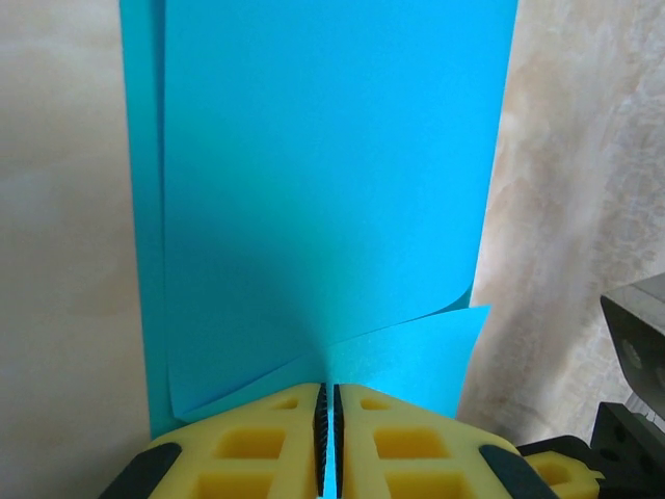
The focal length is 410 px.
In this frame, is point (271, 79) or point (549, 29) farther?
point (549, 29)

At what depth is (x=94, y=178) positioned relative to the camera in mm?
55

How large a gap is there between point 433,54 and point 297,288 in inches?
2.48

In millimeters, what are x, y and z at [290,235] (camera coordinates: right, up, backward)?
(-7, 3, -79)

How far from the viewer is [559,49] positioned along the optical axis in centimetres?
13.8

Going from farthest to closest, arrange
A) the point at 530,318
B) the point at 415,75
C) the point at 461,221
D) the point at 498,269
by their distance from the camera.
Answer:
1. the point at 530,318
2. the point at 498,269
3. the point at 461,221
4. the point at 415,75

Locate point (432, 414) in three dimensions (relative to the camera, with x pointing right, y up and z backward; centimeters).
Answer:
(2.0, -2.9, -7.4)

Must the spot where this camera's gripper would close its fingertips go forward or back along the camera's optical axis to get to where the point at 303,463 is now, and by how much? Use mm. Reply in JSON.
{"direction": "back", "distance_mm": 35}

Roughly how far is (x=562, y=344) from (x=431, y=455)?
0.596 feet

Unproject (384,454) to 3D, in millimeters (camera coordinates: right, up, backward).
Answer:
(10, -35, -72)

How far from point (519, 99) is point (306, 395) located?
11.0 cm

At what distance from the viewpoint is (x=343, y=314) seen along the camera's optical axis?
0.094m

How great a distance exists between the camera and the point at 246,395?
0.266 ft

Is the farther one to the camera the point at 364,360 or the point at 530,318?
the point at 530,318

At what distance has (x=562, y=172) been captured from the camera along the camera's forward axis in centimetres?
16.3

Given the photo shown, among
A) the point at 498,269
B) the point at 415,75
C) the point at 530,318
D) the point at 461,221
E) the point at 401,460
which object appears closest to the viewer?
the point at 401,460

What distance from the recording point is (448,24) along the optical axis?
0.096 metres

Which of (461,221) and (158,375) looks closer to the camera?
(158,375)

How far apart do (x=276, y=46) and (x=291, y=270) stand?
0.132ft

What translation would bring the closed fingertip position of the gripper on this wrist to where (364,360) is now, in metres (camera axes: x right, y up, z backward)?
(0.009, 0.007, -0.009)

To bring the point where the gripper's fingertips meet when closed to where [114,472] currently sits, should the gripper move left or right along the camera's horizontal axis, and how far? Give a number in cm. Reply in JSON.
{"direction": "left", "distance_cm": 3.6}

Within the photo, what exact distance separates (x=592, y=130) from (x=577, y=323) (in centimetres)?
10.6

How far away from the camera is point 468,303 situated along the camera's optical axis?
13.3 cm

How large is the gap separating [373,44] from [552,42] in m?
0.087

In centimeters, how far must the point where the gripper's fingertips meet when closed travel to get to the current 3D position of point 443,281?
5.0

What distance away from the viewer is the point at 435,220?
0.365 feet

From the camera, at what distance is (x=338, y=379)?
9.9 centimetres
